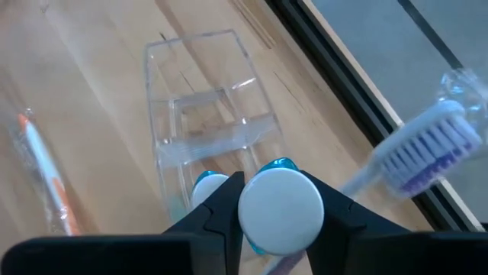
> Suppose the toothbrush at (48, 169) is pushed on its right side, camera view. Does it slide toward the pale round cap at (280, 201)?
No
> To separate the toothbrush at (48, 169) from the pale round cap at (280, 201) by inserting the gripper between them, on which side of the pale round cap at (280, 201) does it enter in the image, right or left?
Left
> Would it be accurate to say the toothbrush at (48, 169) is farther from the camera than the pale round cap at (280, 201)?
Yes
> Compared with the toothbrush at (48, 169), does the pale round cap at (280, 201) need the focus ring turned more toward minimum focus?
Yes
